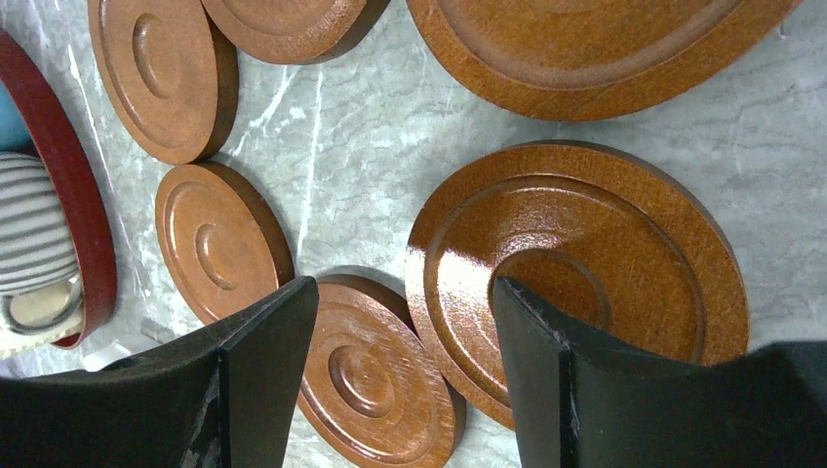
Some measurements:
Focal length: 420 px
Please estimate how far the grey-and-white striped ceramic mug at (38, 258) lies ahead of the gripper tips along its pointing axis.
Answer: Only counting the approach direction, the grey-and-white striped ceramic mug at (38, 258) is forward of the fingertip plane by 8.8 centimetres.
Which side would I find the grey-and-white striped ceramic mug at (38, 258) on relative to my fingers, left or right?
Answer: To bring the tool in line with the grey-and-white striped ceramic mug at (38, 258), nudge it left.
